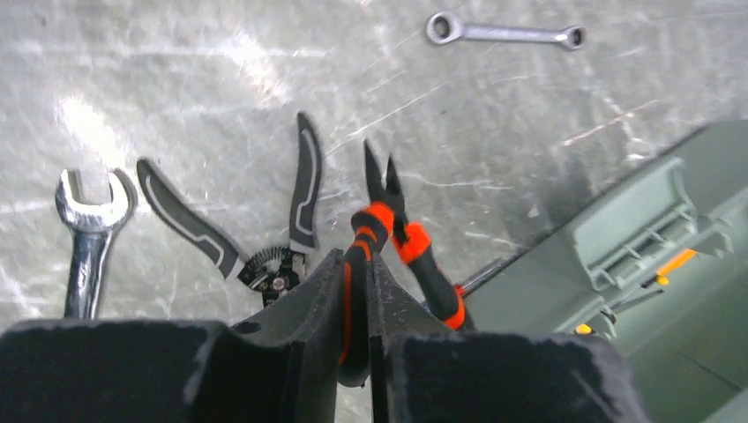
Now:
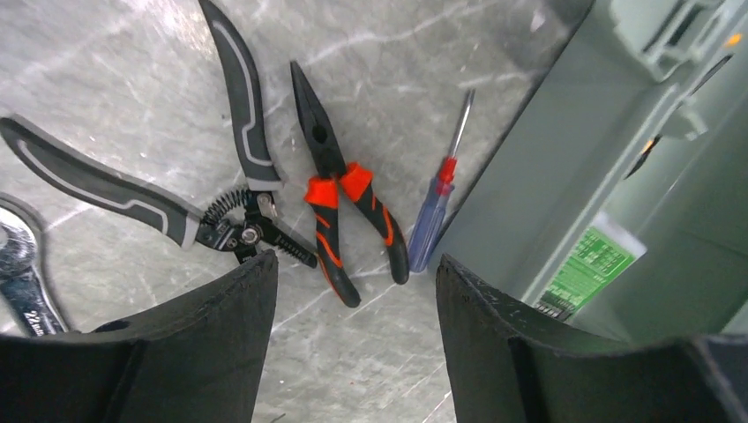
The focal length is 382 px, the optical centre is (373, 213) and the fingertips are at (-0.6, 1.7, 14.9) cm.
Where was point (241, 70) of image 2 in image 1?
[311, 164]
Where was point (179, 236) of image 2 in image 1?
[227, 269]
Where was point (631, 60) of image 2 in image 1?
[581, 268]
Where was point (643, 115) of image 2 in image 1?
[579, 306]
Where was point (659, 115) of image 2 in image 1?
[589, 311]
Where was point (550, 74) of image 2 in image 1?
[531, 252]
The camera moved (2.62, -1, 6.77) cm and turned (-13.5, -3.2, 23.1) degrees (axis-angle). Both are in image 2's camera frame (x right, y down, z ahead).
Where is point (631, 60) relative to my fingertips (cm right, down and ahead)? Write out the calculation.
In image 1: (581, 268)
Lens distortion: small
Corrected for the turn = (581, 268) rotated by (13.5, 3.2, -23.1) degrees = (600, 85)
Shift in x = 600 - 631 = -31 px
Pixels from centre = 600 - 373 = 227 px
Depth = (focal length · move right - pixels from centre · move ahead) / shift = (382 · 2.62 - 227 · 6.77) / (-31) = (1000.84 - 1536.79) / (-31) = -535.95 / (-31) = 17.3 cm
Right of the camera ≈ 11.8 cm
Down from the camera ≈ -7.1 cm
From the fingertips = (right, down, depth) - fingertips = (11.8, -7.1, 17.3) - (-0.6, 1.7, 14.9) = (12.4, -8.8, 2.4) cm
If I closed now, would that point be between the fingertips? no
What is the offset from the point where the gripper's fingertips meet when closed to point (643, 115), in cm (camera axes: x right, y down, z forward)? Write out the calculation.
In image 1: (579, 306)
Lens distortion: small
Corrected for the turn = (579, 306) rotated by (13.5, 3.2, -23.1) degrees = (609, 124)
Shift in x = 609 - 643 = -34 px
Pixels from centre = 609 - 373 = 236 px
Depth = (focal length · move right - pixels from centre · move ahead) / shift = (382 · 2.62 - 236 · 6.77) / (-34) = (1000.84 - 1597.72) / (-34) = -596.88 / (-34) = 17.6 cm
Right of the camera ≈ 12.6 cm
Down from the camera ≈ -4.6 cm
From the fingertips = (right, down, depth) - fingertips = (12.6, -4.6, 17.6) - (-0.6, 1.7, 14.9) = (13.2, -6.3, 2.7) cm
If I closed now, would that point be between the fingertips? no
